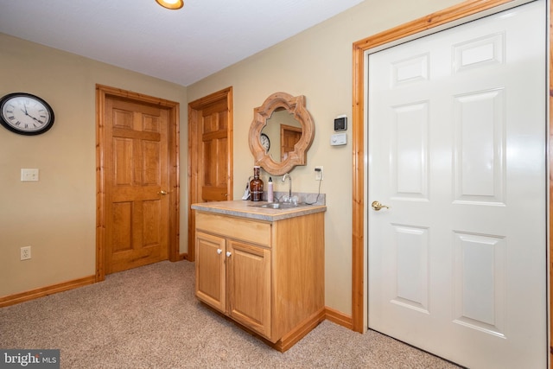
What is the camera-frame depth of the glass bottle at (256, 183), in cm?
243.2
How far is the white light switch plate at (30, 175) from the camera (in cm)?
236.9
